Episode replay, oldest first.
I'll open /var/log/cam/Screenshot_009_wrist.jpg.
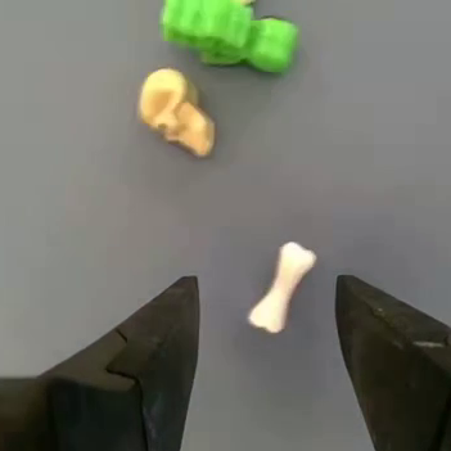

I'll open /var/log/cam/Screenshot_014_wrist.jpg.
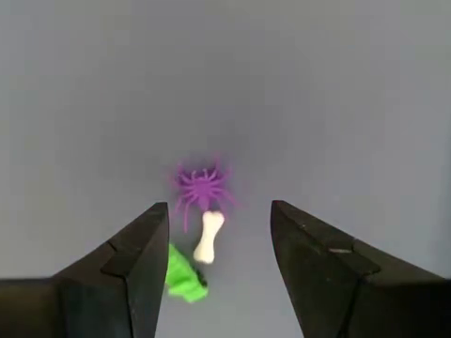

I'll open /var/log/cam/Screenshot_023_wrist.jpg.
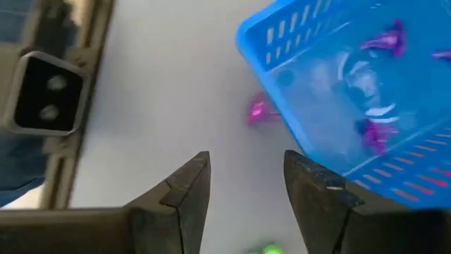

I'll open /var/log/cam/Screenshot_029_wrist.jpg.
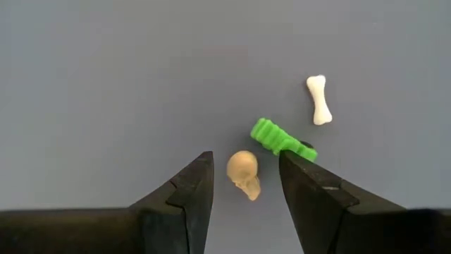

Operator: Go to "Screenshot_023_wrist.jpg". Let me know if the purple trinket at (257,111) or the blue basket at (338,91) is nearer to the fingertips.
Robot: the purple trinket
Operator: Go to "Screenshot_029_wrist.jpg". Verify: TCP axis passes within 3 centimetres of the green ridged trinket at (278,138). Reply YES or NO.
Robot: YES
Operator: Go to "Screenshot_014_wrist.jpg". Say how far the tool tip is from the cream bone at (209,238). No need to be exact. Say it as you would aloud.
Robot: three centimetres
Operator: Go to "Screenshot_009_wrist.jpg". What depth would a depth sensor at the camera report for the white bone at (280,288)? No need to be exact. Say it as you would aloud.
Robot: twelve centimetres
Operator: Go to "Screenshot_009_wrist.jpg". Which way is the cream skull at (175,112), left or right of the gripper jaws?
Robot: left
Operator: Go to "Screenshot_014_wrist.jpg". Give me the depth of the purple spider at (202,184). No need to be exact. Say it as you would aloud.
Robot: thirteen centimetres
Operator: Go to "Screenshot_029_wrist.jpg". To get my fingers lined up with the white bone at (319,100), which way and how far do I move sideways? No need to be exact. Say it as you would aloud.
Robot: four centimetres right
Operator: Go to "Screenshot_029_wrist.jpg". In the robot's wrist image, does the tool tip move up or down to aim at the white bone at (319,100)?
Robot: up
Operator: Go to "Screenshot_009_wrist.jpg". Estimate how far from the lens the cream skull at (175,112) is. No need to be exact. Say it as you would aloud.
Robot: eleven centimetres
